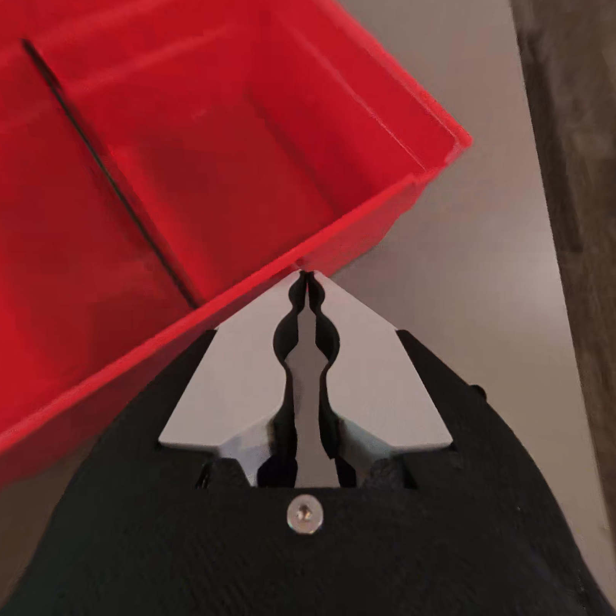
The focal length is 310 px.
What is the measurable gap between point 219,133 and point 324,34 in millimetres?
116

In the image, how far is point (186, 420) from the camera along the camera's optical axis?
7.0 cm

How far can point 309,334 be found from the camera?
0.215 m

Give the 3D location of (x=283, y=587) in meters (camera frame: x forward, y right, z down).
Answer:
(0.044, -0.003, 0.038)

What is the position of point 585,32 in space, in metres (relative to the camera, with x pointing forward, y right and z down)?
(1.261, 1.167, -1.157)

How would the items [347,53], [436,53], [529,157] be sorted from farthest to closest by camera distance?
[436,53] → [529,157] → [347,53]

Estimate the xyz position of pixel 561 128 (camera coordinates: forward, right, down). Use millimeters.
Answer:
(1122, 940, -665)

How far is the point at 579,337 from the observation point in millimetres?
913

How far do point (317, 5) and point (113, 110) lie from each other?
154 millimetres

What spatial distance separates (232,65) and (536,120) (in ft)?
4.517

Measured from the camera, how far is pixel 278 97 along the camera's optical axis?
23.0 centimetres

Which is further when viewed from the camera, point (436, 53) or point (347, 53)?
point (436, 53)

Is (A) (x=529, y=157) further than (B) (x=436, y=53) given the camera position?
No

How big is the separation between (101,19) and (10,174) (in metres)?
0.119

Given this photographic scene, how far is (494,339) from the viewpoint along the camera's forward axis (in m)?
0.219

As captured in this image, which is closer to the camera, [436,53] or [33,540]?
[33,540]

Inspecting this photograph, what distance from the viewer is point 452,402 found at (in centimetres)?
7.4

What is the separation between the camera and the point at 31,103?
0.186m

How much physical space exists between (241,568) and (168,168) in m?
0.263

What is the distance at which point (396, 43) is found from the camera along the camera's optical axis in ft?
0.966

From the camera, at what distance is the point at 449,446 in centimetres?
6.5

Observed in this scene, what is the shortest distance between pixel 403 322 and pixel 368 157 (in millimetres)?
113

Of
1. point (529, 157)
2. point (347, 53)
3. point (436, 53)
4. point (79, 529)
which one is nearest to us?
point (79, 529)
